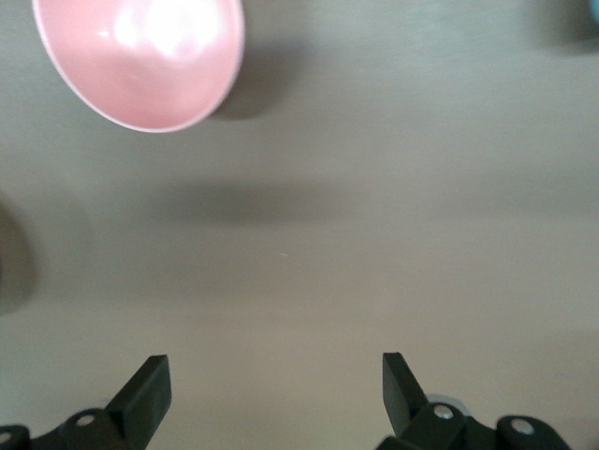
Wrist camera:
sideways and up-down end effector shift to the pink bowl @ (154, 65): left: 0.107 m, up: 0.174 m
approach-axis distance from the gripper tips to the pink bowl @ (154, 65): 0.149 m
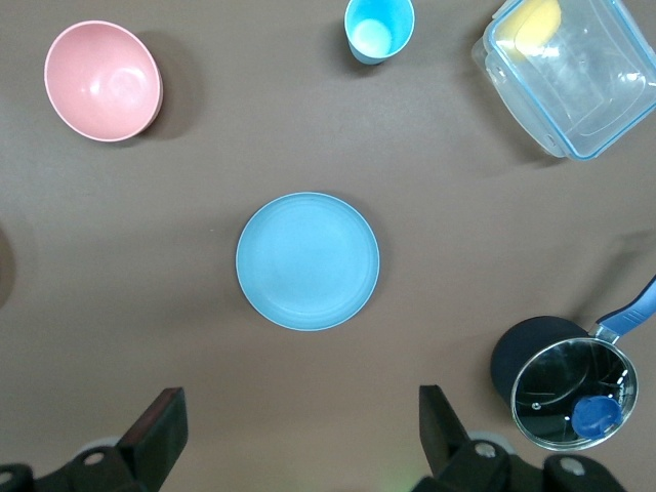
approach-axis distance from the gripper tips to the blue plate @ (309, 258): 0.414 m
